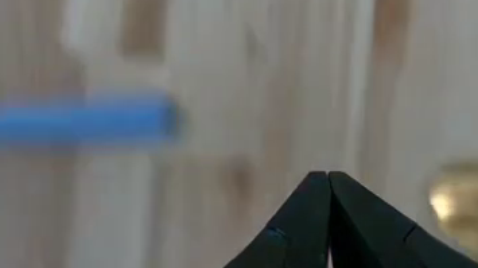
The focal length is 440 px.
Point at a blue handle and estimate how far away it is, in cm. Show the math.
Position in the image: (117, 120)
Endpoints: (65, 103), (67, 145)
Apparent size = √((67 − 65)² + (145 − 103)²) = 42 px
True size ≈ 1.8 cm
Depth = focal length × true size ÷ apparent size = 440 × 1.8 ÷ 42 = 18.9 cm
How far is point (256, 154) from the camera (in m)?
0.189
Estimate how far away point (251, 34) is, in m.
0.188
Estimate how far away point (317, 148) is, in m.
0.190
